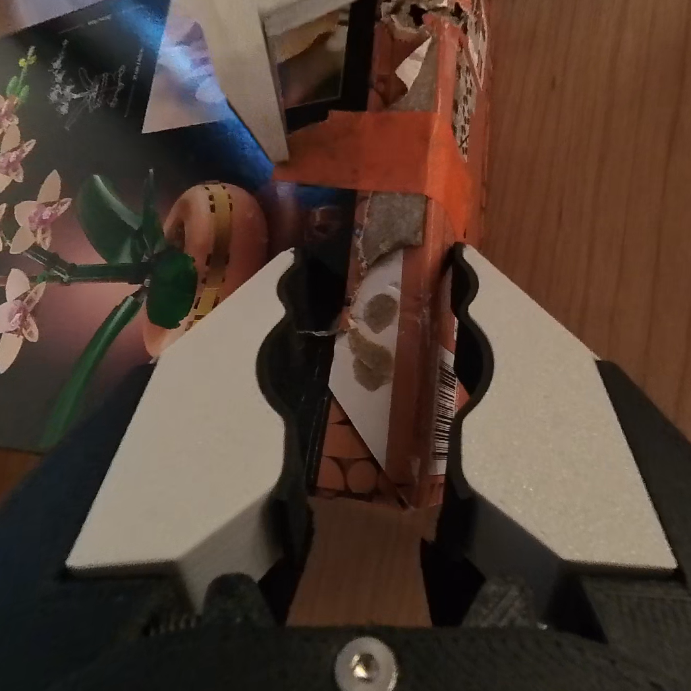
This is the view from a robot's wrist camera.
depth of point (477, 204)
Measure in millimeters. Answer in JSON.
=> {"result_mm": 183}
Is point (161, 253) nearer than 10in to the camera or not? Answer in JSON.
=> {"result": true}
